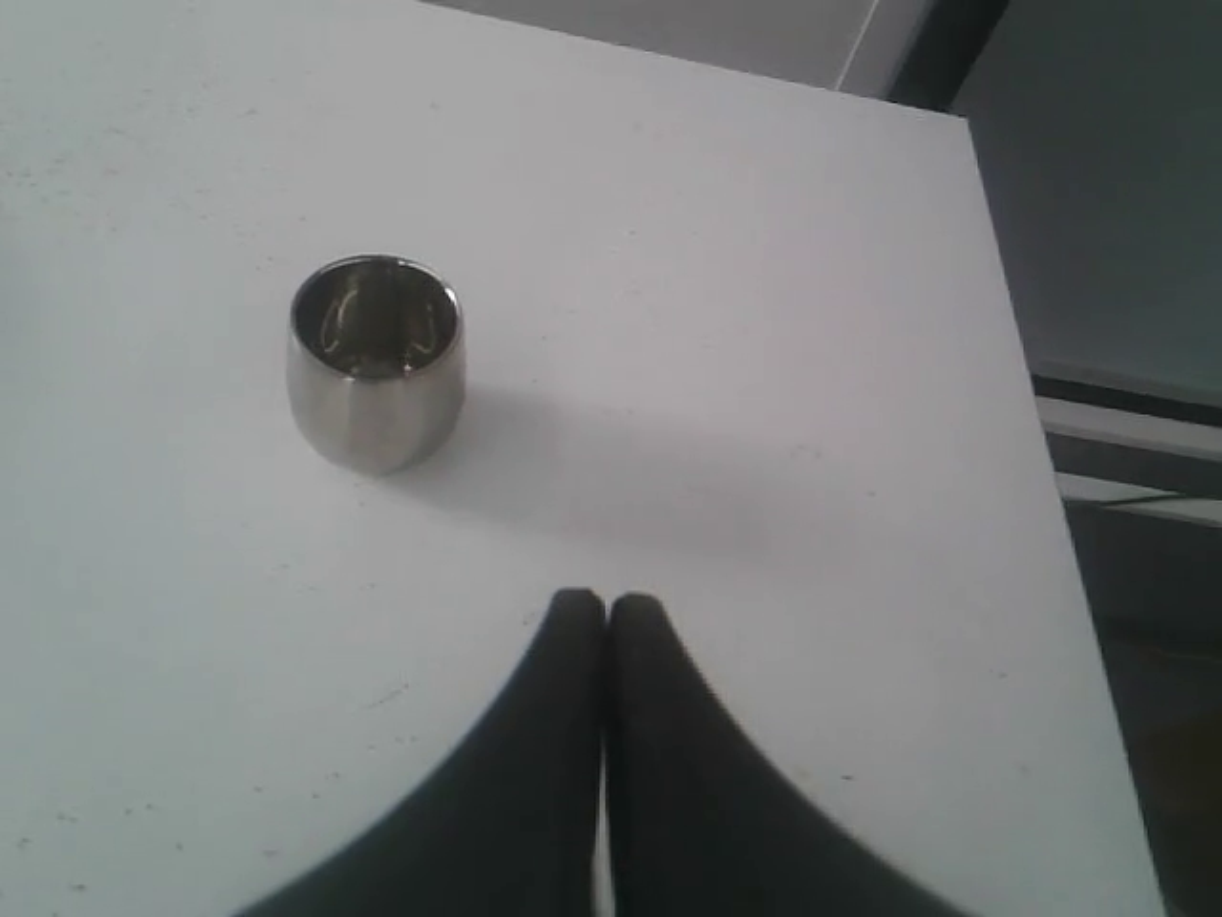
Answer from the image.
Looking through the camera, the small steel cup located at [371, 310] is about 409 mm away.
The breadth of the small steel cup located at [371, 310] is about 70 mm.
